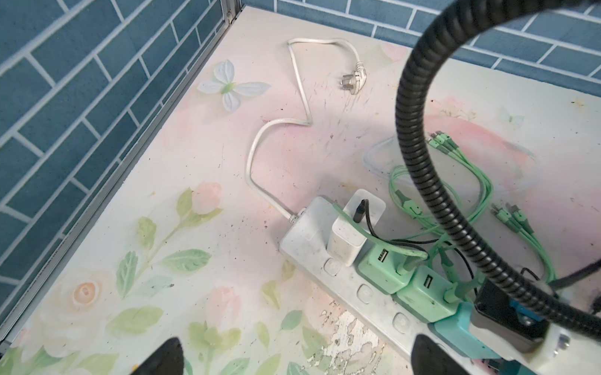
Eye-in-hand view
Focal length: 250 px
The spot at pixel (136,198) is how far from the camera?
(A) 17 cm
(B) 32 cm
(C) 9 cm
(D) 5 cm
(B) 32 cm
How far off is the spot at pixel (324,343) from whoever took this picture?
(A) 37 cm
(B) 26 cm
(B) 26 cm
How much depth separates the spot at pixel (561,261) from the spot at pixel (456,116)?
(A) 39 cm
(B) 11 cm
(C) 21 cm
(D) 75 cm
(B) 11 cm
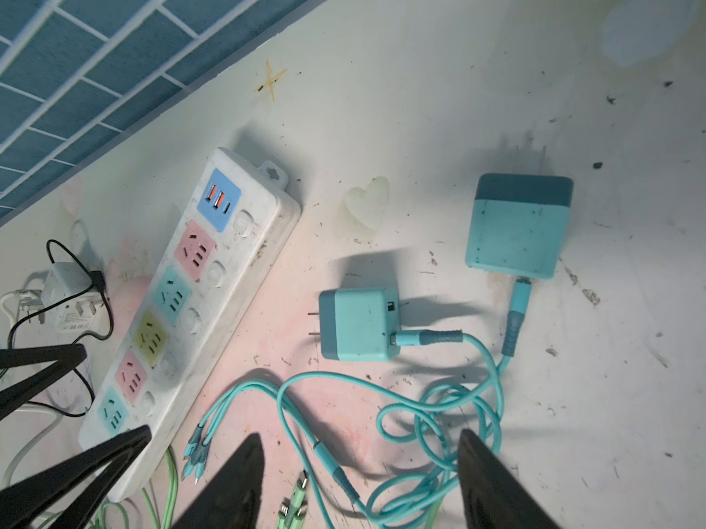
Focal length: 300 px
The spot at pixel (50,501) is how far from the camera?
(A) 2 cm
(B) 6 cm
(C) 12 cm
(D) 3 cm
(C) 12 cm
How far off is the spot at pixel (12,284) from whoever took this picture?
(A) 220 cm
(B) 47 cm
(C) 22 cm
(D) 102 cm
(B) 47 cm
